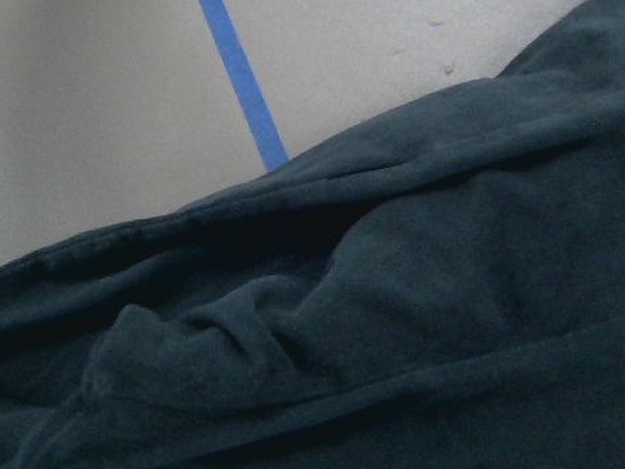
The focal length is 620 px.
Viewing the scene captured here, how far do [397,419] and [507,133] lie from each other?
0.10 metres

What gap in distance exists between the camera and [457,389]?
19.1 centimetres

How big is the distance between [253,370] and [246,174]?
8.3 centimetres

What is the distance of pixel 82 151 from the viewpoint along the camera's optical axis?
0.26 m

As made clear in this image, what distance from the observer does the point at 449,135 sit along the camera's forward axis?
20.8 cm

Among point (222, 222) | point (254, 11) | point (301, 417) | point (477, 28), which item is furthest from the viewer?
point (254, 11)

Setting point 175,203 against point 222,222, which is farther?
point 175,203

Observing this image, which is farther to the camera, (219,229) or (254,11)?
(254,11)

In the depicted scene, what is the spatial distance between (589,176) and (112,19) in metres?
0.21

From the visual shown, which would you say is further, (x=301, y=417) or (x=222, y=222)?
(x=222, y=222)

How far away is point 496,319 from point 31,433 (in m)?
0.15

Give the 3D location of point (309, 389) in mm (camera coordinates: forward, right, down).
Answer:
(191, -1, 47)

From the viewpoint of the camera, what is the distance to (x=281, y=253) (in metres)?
0.22

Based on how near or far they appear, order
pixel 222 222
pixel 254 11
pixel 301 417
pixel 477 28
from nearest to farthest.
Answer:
1. pixel 301 417
2. pixel 222 222
3. pixel 477 28
4. pixel 254 11

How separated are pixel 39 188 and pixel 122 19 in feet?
0.28

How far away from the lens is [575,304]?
0.639 ft

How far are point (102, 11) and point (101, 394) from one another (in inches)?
7.06

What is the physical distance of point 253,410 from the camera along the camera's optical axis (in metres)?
0.19

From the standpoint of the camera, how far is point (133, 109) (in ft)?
0.85

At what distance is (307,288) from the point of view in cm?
20.3

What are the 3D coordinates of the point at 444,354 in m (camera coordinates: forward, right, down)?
(0.192, 0.040, 0.036)

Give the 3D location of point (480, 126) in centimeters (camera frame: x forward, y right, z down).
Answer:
(20.7, 5.5, -3.5)

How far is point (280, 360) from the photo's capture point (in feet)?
0.62
